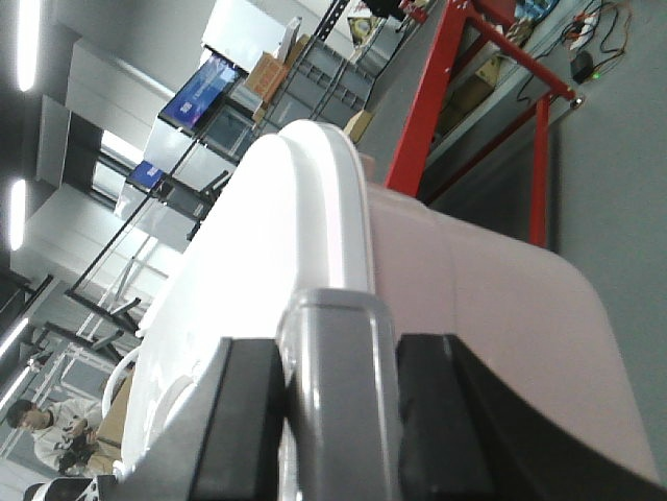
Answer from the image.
Prompt: What's the depth of point x=510, y=368 in this frame (centimeters)? Say it as you would aloud.
Response: seventeen centimetres

Prompt: Please determine how far apart point x=242, y=256 and point x=510, y=368 are. Report lengths in centimeters. Say it as you would aloud.
Response: eleven centimetres

Prompt: Is the gap between the camera and point x=231, y=365 smaller than 20 centimetres?
Response: yes

Prompt: From where the camera stands, is point x=536, y=390 or point x=242, y=256 closer?
Response: point x=536, y=390

Prompt: Find the depth of point x=622, y=251. Report lengths in centimeters. Say it as you would aloud.
Response: one hundred thirty-six centimetres

